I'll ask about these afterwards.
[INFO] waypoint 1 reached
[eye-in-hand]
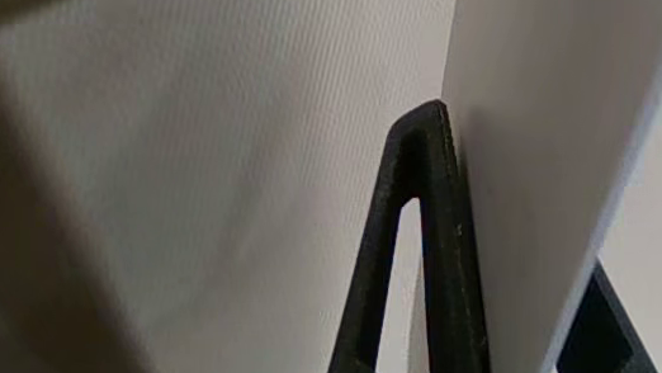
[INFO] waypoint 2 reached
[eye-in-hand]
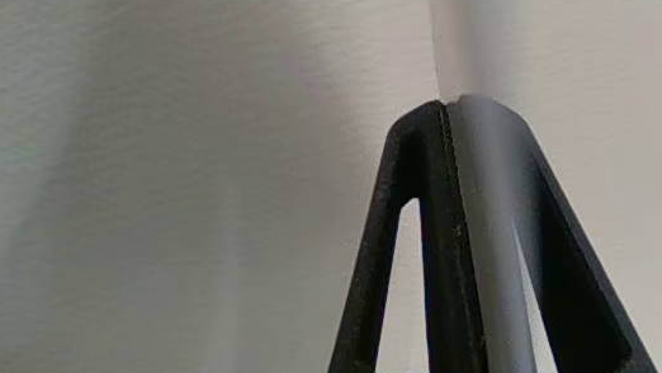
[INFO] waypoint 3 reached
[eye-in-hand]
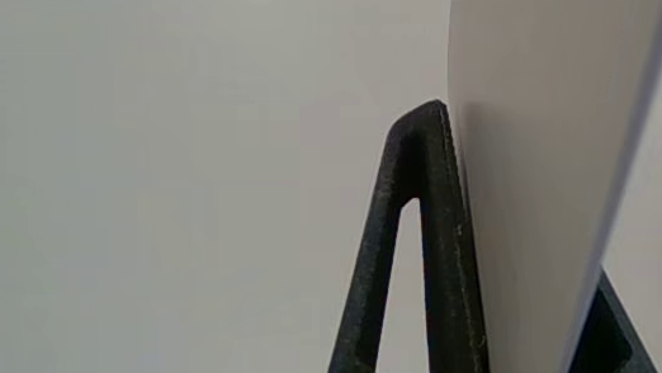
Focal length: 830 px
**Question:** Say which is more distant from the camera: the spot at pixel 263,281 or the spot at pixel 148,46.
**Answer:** the spot at pixel 263,281

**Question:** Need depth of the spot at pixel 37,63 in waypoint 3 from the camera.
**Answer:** about 0.267 metres

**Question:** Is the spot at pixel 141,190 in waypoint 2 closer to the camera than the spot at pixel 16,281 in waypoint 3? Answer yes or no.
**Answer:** yes

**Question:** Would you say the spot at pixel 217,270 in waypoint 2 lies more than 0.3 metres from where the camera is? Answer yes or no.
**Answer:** no

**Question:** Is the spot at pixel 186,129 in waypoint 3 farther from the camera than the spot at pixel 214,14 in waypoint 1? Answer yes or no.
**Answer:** yes

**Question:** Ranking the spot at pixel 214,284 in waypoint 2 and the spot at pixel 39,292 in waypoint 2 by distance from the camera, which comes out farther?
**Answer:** the spot at pixel 214,284 in waypoint 2

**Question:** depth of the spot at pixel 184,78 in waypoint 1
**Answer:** about 0.197 metres

